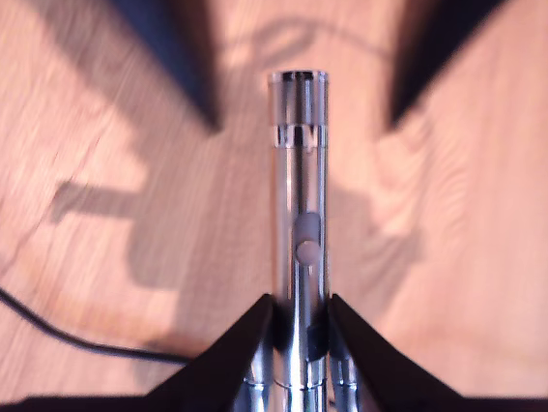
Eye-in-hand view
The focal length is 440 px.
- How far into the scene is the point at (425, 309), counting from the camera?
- 10.1 inches.
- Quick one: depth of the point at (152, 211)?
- 8.8 inches.
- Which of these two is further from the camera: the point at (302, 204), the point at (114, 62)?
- The point at (114, 62).
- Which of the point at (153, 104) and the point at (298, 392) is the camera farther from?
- The point at (153, 104).
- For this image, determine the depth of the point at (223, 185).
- 9.3 inches.
